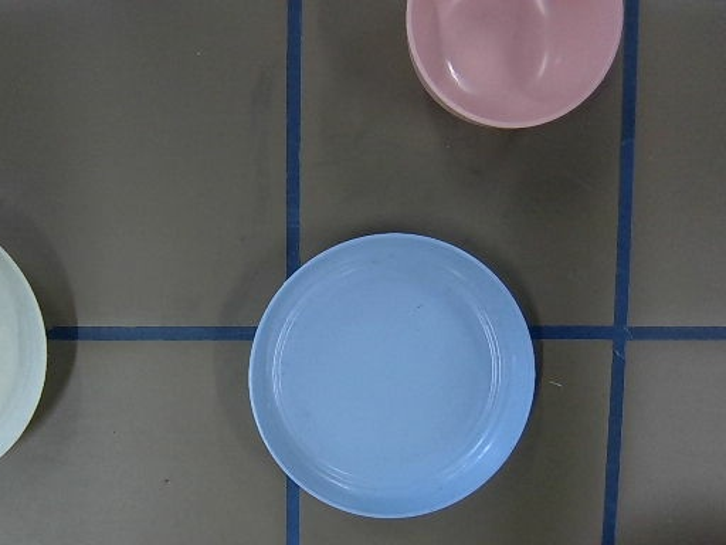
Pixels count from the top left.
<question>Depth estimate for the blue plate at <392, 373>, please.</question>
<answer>Approximately 0.484 m.</answer>
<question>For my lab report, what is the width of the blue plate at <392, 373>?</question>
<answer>0.204 m wide.</answer>
